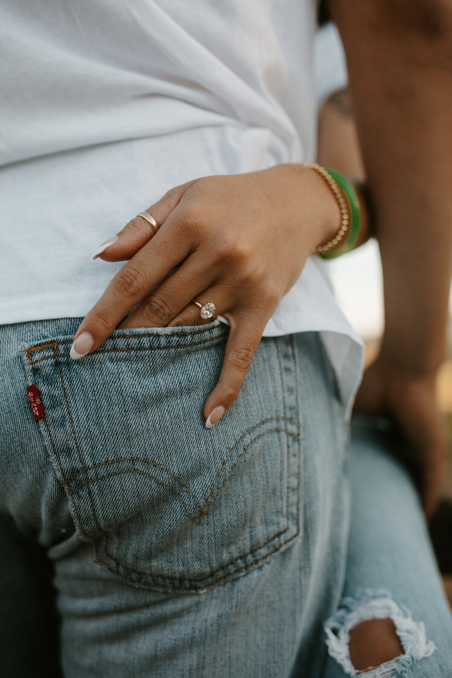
breadth of the back pocket	14.6 cm
est. distance the gold beaded bracelet @ (339, 203) to the green jade bangle @ (351, 213)	1.5 cm
the back pocket depth value	23.4 cm
the green jade bangle z distance from camera	33.4 cm
